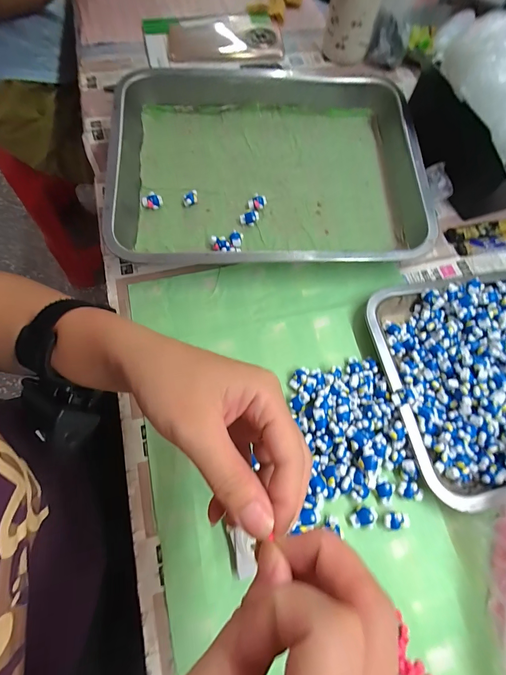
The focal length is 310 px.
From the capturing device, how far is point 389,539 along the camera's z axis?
26.1cm

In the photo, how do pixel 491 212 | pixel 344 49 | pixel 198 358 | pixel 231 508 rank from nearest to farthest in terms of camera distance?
pixel 231 508, pixel 198 358, pixel 491 212, pixel 344 49

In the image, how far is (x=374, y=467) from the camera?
25.6 centimetres

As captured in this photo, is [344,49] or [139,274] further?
[344,49]

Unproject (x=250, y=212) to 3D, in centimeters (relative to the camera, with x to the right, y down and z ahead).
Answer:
(-0.3, -14.8, 36.7)

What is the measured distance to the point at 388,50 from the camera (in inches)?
16.87

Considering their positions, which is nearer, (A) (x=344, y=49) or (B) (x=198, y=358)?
(B) (x=198, y=358)

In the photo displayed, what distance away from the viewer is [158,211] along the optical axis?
37.8cm

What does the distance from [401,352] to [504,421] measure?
100mm

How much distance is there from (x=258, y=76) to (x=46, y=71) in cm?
72.9

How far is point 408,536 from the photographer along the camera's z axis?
26.2cm

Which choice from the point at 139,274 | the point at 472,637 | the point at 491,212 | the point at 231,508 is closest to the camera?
the point at 231,508

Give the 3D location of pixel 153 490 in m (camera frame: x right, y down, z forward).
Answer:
(-0.085, 0.131, 0.266)

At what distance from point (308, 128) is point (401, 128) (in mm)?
113

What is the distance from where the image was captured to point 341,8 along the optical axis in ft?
1.273

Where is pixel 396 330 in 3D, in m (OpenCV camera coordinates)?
(0.146, -0.007, 0.318)

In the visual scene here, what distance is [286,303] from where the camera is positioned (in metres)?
0.338

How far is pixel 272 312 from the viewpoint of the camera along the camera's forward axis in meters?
0.333

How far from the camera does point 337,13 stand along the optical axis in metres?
0.396

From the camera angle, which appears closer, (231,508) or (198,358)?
(231,508)

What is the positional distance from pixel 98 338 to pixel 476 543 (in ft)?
1.090

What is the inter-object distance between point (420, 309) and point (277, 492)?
26.6 centimetres

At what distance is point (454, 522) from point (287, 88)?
0.524m
